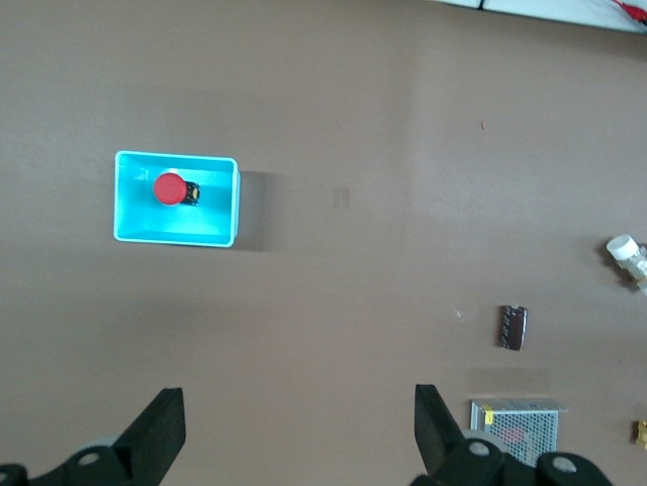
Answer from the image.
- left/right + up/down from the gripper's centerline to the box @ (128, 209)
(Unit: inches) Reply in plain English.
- To face the box @ (128, 209) head-on, the hand should translate 9.5 inches to the left and 3.2 inches up.
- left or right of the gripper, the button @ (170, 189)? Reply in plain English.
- To center on the button @ (170, 189), the arm must translate left.
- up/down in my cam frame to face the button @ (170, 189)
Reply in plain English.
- For the jaws to point directly at the button @ (170, 189), the camera frame direction is up.
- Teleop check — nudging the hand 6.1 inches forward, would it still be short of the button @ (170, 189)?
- Yes.
